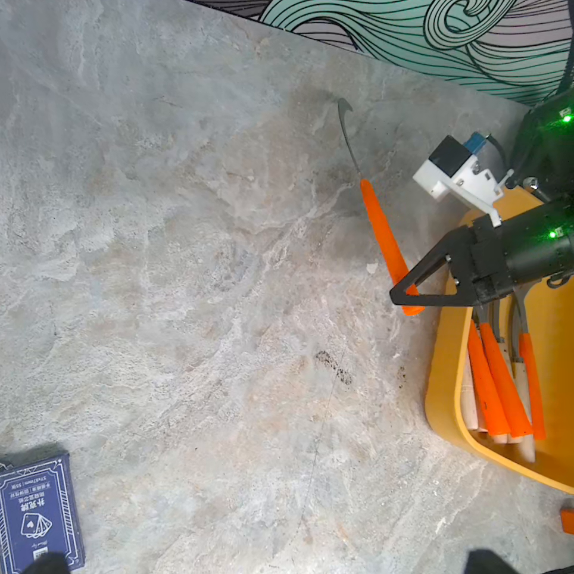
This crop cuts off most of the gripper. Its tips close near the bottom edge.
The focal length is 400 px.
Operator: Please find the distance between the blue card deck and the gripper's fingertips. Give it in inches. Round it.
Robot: 13 inches from the fingertips.
